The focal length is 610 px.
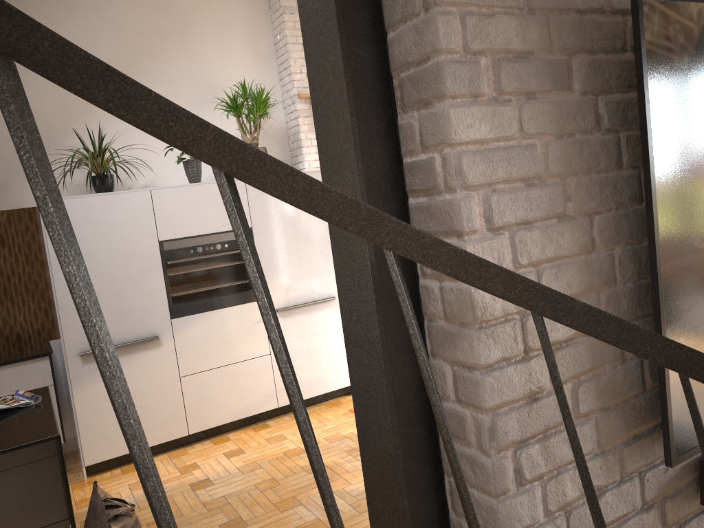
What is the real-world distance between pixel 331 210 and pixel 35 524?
2782mm

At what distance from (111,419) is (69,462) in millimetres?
696

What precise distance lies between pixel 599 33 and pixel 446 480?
86cm

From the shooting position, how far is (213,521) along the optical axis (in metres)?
3.48

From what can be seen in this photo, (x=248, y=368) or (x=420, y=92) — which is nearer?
(x=420, y=92)

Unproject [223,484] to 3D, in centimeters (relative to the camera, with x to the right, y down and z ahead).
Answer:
(-84, 160, 395)

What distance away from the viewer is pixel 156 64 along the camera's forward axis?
5331mm

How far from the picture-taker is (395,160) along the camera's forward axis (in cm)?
109

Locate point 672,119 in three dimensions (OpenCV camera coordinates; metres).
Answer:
(0.56, -0.21, 1.07)

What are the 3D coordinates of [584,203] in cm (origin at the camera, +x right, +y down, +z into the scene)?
(41, -6, 109)

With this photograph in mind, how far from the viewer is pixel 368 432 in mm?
1089

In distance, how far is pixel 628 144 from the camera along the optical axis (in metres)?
1.15

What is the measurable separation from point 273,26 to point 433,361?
5.34 metres

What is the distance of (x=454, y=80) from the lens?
950 mm

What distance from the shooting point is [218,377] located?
15.7ft

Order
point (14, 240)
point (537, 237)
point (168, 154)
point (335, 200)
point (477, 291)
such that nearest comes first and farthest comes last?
point (335, 200), point (477, 291), point (537, 237), point (14, 240), point (168, 154)

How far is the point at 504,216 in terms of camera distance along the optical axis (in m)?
0.99

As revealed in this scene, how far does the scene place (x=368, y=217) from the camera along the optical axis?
80 centimetres

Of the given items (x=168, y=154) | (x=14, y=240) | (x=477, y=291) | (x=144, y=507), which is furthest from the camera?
(x=168, y=154)

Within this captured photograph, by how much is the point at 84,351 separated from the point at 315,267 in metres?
1.89

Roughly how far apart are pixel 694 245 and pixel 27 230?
491 centimetres

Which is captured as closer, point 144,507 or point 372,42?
point 372,42

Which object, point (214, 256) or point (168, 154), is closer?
point (214, 256)
